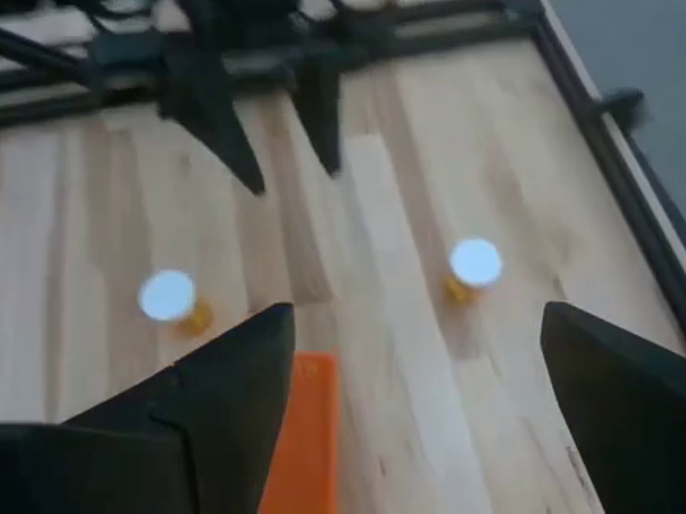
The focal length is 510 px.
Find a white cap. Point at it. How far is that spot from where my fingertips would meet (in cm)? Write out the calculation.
Where the fingertips would meet: at (420, 320), depth ≈ 10.9 cm
White cap: at (165, 293), depth ≈ 43.0 cm
Ahead = object depth - fingertip depth = 43.0 - 10.9 = 32.1 cm
Right of the fingertips ≈ -18.4 cm
Down from the fingertips ≈ 3.1 cm
Total distance = √(ahead² + right² + down²) = √(32.1² + (-18.4)² + 3.1²) = 37.1 cm
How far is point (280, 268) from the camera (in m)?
0.513
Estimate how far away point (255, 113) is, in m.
0.598
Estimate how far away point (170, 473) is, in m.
0.056
